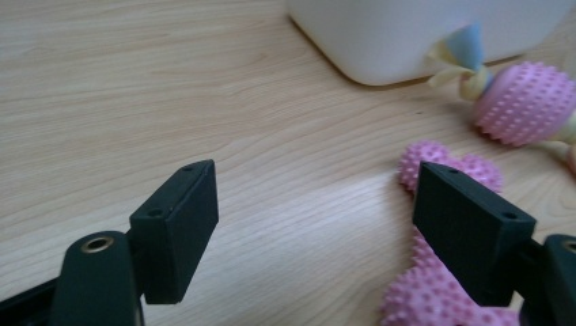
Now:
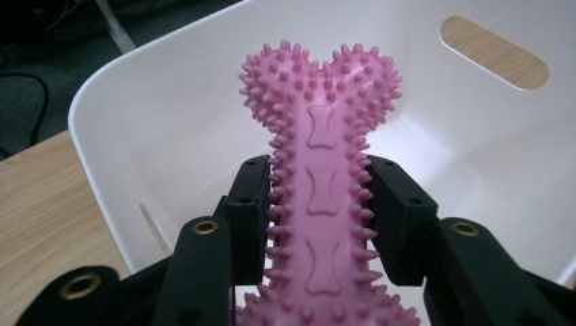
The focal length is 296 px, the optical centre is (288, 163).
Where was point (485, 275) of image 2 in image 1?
on the gripper
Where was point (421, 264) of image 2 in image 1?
on the gripper
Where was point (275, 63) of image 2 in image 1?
moved
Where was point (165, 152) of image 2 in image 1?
out of view
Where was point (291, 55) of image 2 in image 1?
moved
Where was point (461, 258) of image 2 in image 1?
on the gripper
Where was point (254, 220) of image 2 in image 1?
on the gripper
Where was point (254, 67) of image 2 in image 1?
moved
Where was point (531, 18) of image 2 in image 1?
out of view
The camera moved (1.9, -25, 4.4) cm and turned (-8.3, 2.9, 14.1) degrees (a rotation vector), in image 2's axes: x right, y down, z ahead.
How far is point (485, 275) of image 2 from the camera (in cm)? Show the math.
In image 1: it moves with the camera, so can't triangulate
Depth by eye ≈ 5.3 cm
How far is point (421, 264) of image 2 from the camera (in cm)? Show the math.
In image 1: it moves with the camera, so can't triangulate
Depth by eye ≈ 7.5 cm
